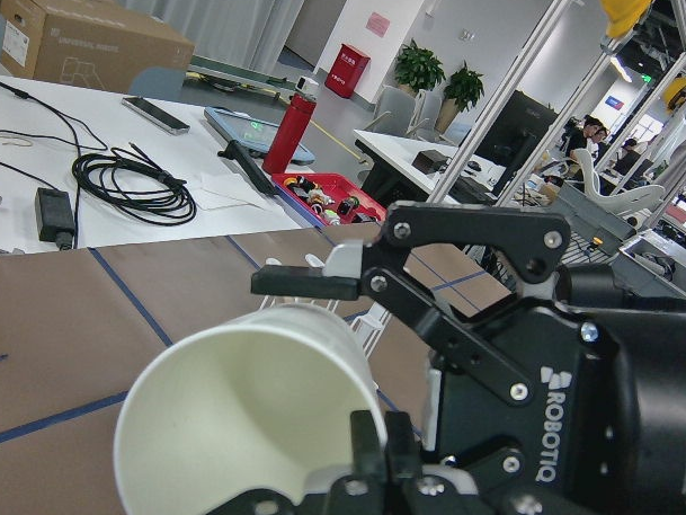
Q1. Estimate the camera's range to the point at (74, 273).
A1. 0.653 m

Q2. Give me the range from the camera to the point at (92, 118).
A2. 1.181 m

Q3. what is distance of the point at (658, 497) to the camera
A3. 0.148 m

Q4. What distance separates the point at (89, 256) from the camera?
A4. 0.690 m

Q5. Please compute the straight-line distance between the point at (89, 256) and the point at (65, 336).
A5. 0.152 m

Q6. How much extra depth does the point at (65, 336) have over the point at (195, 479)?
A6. 0.386 m

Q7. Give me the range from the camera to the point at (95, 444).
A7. 0.487 m

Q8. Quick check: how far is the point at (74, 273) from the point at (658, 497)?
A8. 0.661 m

